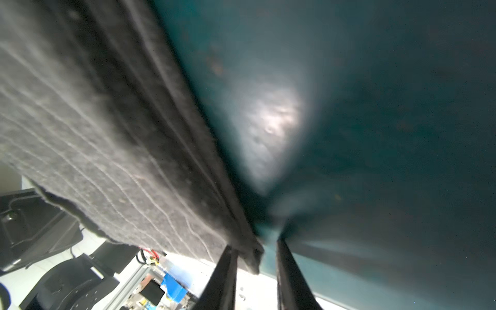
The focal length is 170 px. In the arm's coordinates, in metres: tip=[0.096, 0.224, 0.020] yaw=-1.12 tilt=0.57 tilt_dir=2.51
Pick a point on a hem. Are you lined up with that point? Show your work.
Hem: pixel (249, 257)
Where the gripper would land: (248, 250)
Offset right in the picture ≈ 0.002 m
Offset up in the picture ≈ -0.005 m
Picture right, in the arm's axes = (cos(yaw), sin(yaw)) = (cos(-1.12), sin(-1.12)) = (0.436, -0.900)
Picture up, in the arm's axes = (-sin(yaw), cos(yaw)) = (0.900, 0.436)
Move = offset right · picture right + offset up · picture up = 0.002 · (0.436, -0.900) + (-0.005) · (0.900, 0.436) = (-0.004, -0.004) m
New position = tip + move = (0.096, 0.224) + (-0.004, -0.004) = (0.092, 0.220) m
Distance to move = √((-0.004)² + (-0.004)²) = 0.006 m
Lined up (within 0.02 m)? 0.006 < 0.02, so yes
